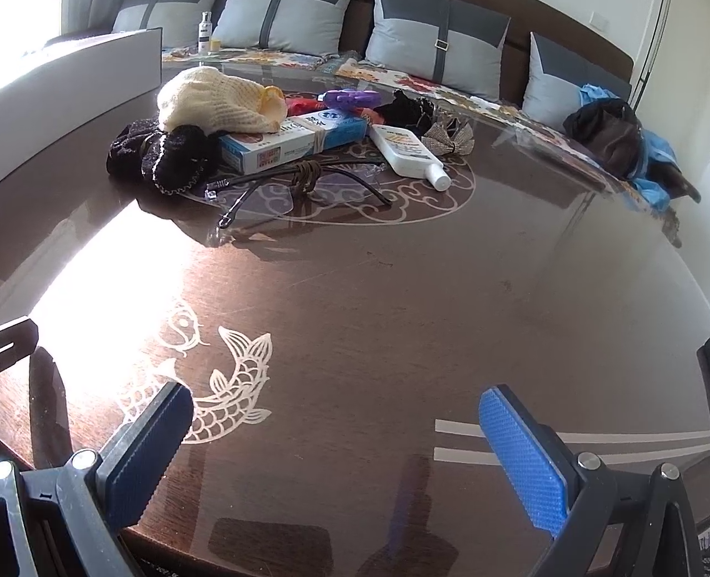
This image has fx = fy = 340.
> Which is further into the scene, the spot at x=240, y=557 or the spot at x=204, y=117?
the spot at x=204, y=117
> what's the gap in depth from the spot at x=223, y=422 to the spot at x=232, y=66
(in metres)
0.408 m
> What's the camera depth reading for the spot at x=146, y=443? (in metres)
0.072 m
